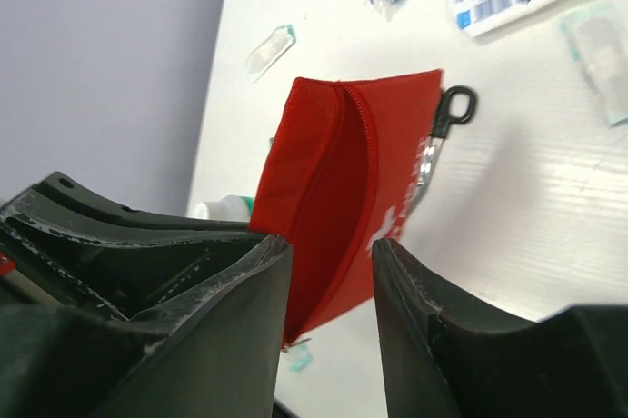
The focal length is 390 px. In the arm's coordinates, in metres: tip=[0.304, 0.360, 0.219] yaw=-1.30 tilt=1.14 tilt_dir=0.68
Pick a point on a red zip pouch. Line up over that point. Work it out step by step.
Red zip pouch: pixel (335, 191)
Spot straight below the gripper: (507, 245)
Gap right in the picture ≈ -0.029 m
Gap up in the picture ≈ 0.028 m
Picture right, in the arm's axes = (cos(yaw), sin(yaw)) = (cos(-1.30), sin(-1.30)) = (0.267, -0.964)
Picture up, in the arm's axes = (-sin(yaw), cos(yaw)) = (0.964, 0.267)
Move = gap right · picture right + gap up · picture up = -0.029 · (0.267, -0.964) + 0.028 · (0.964, 0.267) = (0.019, 0.035) m
Goal = tip + move = (0.304, 0.360) + (0.019, 0.035) = (0.323, 0.395) m
Distance to move = √(0.019² + 0.035²) = 0.040 m
Lined up already (within 0.02 m)? 0.040 ≥ 0.02, so no
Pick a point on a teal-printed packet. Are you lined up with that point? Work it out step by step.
Teal-printed packet: pixel (593, 26)
Spot straight below the gripper: (507, 245)
Gap right in the picture ≈ 0.068 m
Gap up in the picture ≈ 0.154 m
Picture right, in the arm's axes = (cos(yaw), sin(yaw)) = (cos(-1.30), sin(-1.30)) = (0.267, -0.964)
Picture up, in the arm's axes = (-sin(yaw), cos(yaw)) = (0.964, 0.267)
Move = gap right · picture right + gap up · picture up = 0.068 · (0.267, -0.964) + 0.154 · (0.964, 0.267) = (0.167, -0.024) m
Goal = tip + move = (0.304, 0.360) + (0.167, -0.024) = (0.471, 0.336) m
Distance to move = √(0.167² + (-0.024)²) = 0.169 m
Lined up (within 0.02 m)? 0.169 ≥ 0.02, so no
